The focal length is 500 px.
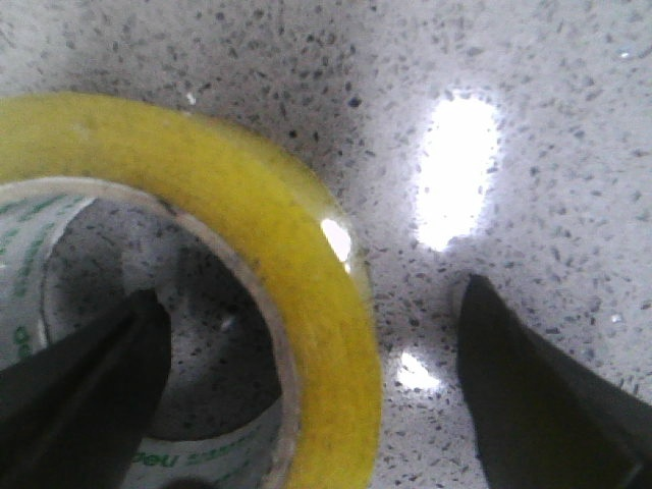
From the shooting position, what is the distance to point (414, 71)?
0.128 meters

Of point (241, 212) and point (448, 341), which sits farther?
point (448, 341)

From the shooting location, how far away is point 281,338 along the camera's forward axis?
0.089 meters

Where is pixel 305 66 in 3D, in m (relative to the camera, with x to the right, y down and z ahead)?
(-0.006, -0.040, 0.130)

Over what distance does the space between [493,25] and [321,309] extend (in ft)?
0.282

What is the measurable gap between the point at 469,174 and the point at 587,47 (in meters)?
0.042

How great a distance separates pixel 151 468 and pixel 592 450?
0.366 ft

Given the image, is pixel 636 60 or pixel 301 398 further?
pixel 636 60

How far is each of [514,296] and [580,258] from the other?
0.019m

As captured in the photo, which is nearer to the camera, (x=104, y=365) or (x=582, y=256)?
(x=104, y=365)

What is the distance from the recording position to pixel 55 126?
8.8cm

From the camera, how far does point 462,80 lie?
0.419ft

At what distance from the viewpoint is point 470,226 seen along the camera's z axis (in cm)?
13.2

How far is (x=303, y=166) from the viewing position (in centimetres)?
12.9

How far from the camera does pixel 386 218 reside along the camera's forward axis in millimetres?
133

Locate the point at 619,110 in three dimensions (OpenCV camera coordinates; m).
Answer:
(0.073, -0.028, 0.126)

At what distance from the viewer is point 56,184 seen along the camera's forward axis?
0.090 m

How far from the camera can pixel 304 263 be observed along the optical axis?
3.43 inches

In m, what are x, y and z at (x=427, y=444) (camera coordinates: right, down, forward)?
(0.028, 0.062, 0.140)

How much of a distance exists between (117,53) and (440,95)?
3.38 inches

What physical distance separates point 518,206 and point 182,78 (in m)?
0.094
